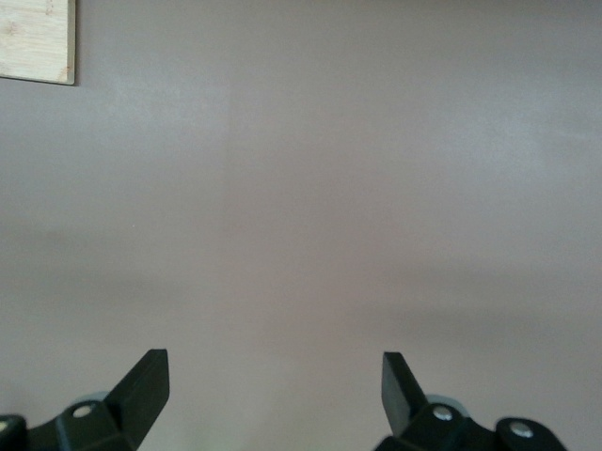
- Range to the spot at (222, 147)? A rough figure will do.
- About 552 mm from the camera.
- Range to the spot at (91, 26)? A rough figure will do.
- About 530 mm from the camera.
- Range to the spot at (578, 321)? A rough figure will do.
- About 574 mm from the camera.
- Range to the spot at (378, 47)? A rough figure will do.
- About 520 mm from the camera.
- Range to the spot at (488, 234)? A rough figure will do.
- About 557 mm from the camera.
